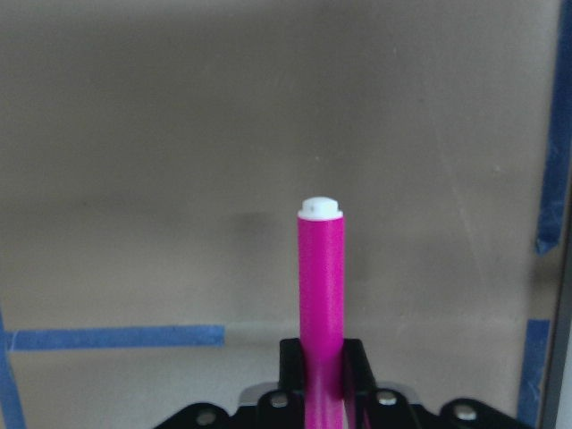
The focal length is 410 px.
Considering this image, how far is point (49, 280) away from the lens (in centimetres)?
17.7

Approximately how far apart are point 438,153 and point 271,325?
0.100m

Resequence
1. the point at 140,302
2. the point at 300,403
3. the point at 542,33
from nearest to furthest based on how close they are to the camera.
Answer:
the point at 300,403, the point at 542,33, the point at 140,302

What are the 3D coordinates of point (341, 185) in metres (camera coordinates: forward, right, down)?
(0.166, 0.021, -0.012)

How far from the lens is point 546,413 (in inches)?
7.31

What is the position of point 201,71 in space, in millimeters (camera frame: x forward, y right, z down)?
(157, -33, -55)

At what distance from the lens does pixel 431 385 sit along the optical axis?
0.610 feet

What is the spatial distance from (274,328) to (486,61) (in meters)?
0.136

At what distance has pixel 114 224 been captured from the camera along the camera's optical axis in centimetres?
17.1

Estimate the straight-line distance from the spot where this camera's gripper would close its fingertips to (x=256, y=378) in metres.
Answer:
0.041

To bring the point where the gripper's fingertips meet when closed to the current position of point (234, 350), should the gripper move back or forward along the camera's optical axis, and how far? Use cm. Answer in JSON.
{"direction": "forward", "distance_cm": 2.3}

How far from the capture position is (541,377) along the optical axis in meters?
0.184

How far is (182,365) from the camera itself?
0.185m

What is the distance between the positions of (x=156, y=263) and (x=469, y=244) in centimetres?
13.0

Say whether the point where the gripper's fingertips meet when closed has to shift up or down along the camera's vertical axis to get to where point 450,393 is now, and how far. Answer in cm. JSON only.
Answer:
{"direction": "down", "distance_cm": 2.3}

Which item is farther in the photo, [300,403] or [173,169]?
[173,169]

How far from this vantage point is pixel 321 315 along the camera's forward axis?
13.8 centimetres

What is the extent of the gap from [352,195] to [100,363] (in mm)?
134

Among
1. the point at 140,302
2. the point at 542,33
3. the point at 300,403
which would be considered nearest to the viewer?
the point at 300,403

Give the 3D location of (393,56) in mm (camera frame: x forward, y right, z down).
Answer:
(155, 39, -60)

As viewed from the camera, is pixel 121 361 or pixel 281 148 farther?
pixel 121 361

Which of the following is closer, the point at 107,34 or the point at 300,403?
the point at 300,403

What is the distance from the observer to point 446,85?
15.7cm

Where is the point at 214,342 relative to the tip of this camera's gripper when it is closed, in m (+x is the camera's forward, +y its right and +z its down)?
(0.022, -0.045, -0.002)

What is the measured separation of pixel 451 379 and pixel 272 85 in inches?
5.85

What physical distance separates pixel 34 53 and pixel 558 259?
224mm

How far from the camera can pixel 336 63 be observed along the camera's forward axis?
15.6 centimetres
